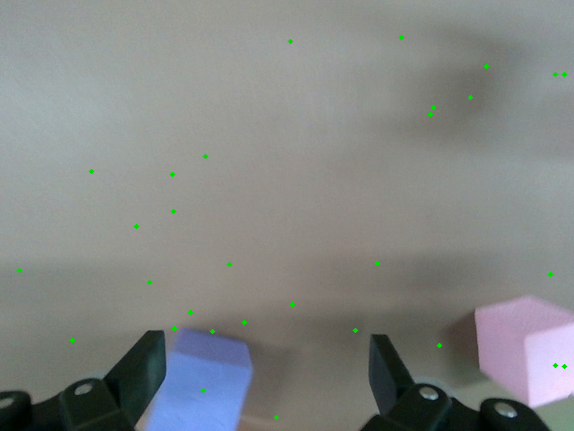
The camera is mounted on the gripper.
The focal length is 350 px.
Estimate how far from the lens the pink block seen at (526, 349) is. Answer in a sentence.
I'd say 27.1 cm.
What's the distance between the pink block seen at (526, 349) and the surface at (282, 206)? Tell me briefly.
About 22.3 cm apart.
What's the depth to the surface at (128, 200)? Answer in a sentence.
The camera is 26.9 cm from the surface at (128, 200).
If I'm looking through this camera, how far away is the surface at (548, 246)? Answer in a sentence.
I'd estimate 33.3 cm.
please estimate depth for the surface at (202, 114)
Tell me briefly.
Depth: 27.1 cm.
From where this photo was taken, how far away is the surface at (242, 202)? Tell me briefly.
Close to 28.2 cm.
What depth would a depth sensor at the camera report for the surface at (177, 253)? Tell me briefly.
Close to 27.9 cm.
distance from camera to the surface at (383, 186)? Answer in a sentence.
The depth is 30.0 cm.
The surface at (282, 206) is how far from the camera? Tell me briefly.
28.8 cm.
